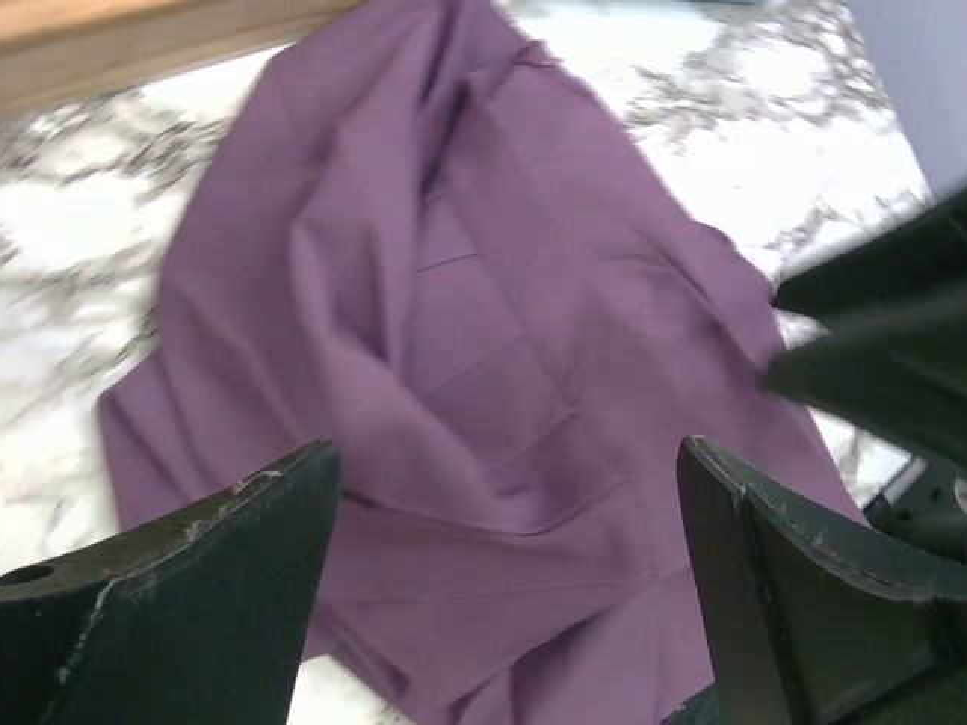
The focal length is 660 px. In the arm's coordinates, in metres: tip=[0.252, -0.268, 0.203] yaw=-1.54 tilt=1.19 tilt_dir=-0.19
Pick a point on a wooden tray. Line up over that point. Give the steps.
Wooden tray: at (2, 59)
Going straight down, the gripper lands at: (410, 482)
Error right in the image ~ -0.145 m
Error up in the image ~ 0.157 m
Image right, in the arm's axes = (cos(yaw), sin(yaw)) = (cos(-1.54), sin(-1.54)) = (0.031, -1.000)
Image up, in the arm's axes = (-sin(yaw), cos(yaw)) = (1.000, 0.031)
Move = error right * image right + error up * image up = -0.145 * (0.031, -1.000) + 0.157 * (1.000, 0.031) = (0.153, 0.150) m
New position = tip + move = (0.252, -0.268) + (0.153, 0.150) = (0.405, -0.118) m
Distance to move = sqrt(0.153**2 + 0.150**2) = 0.214 m
Lined up to begin with (within 0.02 m)? 0.214 >= 0.02, so no
